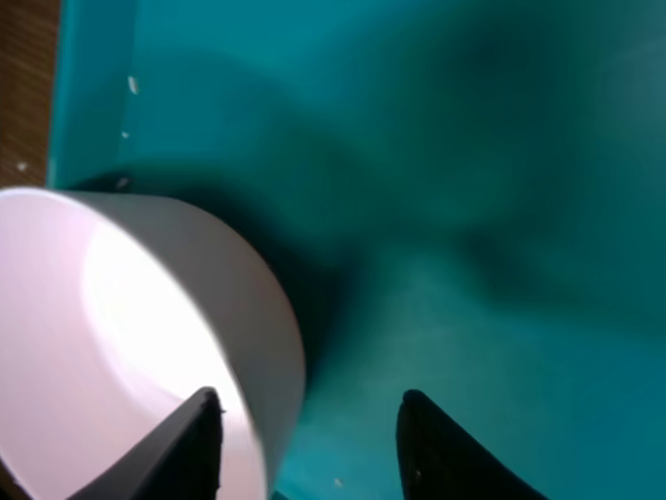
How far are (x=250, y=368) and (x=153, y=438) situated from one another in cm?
4.3

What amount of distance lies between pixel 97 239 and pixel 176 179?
4.1 cm

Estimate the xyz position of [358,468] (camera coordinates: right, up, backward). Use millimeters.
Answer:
(9, -75, -154)

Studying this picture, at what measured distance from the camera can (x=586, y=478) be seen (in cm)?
12.4

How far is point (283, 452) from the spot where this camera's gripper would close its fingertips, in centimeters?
4.3

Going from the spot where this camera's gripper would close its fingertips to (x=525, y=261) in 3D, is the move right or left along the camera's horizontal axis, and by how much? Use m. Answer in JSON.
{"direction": "right", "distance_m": 0.053}

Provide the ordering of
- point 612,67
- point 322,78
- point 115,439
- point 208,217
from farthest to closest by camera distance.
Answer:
point 115,439, point 208,217, point 322,78, point 612,67

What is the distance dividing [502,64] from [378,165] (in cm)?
3.7

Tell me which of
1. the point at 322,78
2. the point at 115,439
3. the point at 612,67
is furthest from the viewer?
the point at 115,439

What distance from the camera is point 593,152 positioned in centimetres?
10.2

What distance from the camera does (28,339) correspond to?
0.508ft

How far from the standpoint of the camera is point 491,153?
109 mm

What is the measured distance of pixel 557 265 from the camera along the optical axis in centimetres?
11.1

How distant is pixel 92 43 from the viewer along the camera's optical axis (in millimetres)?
131

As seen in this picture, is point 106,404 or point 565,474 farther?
point 106,404

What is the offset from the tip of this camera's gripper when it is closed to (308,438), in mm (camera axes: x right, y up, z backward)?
(-3, -32, -64)

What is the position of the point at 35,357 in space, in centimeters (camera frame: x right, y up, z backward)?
(-10.8, -3.9, -15.6)

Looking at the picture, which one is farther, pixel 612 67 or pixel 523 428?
pixel 523 428

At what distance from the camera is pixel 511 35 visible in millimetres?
101

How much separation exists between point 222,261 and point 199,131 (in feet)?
0.14

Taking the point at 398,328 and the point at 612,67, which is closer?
the point at 612,67

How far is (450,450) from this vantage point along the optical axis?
68 mm

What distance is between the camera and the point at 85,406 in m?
0.16

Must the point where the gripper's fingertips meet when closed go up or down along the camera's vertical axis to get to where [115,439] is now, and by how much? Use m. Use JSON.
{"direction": "down", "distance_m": 0.037}

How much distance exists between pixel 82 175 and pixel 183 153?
39 millimetres

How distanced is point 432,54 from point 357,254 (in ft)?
0.18

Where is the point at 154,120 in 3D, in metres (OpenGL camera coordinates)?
(-0.058, 0.042, -0.143)
